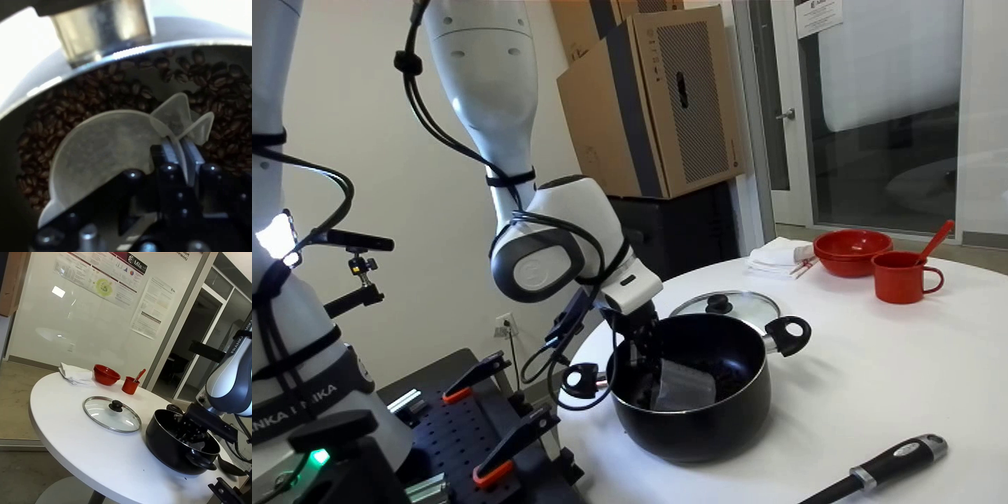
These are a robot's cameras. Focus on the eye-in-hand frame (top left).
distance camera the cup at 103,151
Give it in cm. 20.7cm
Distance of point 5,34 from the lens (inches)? 6.7in
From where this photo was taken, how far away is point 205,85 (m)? 0.197m
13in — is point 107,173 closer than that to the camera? Yep
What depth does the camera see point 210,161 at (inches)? 8.7in
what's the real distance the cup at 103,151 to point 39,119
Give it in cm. 5.5cm
